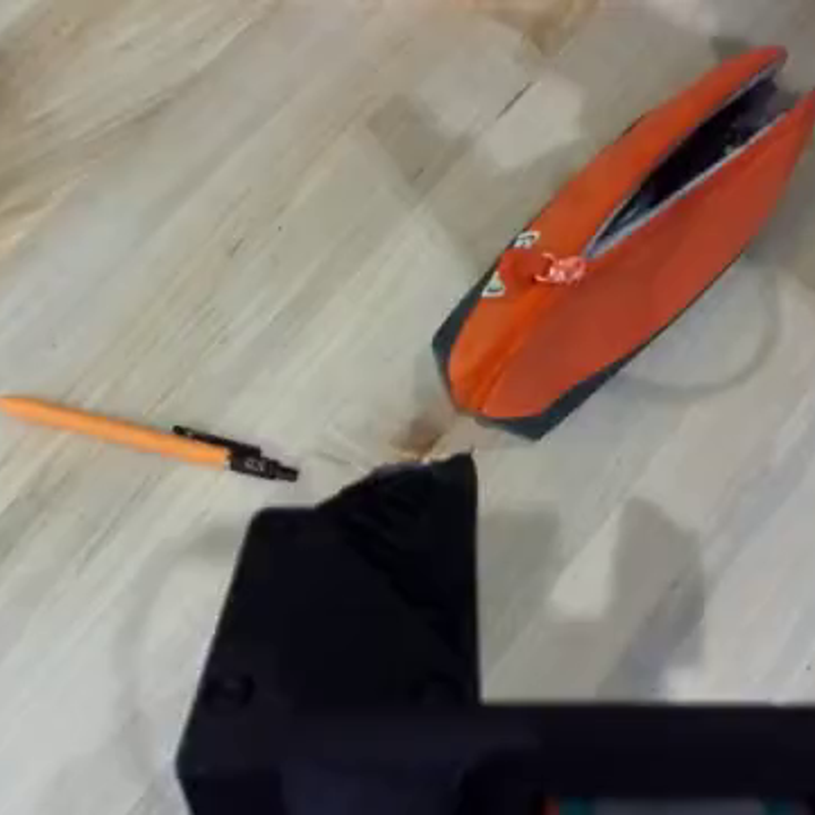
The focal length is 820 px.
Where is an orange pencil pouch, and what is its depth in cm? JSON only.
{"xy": [635, 238], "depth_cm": 34.6}
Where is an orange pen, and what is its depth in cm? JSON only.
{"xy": [150, 438], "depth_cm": 39.6}
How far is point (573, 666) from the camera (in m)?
0.403
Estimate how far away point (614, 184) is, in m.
0.354
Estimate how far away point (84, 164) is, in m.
0.428
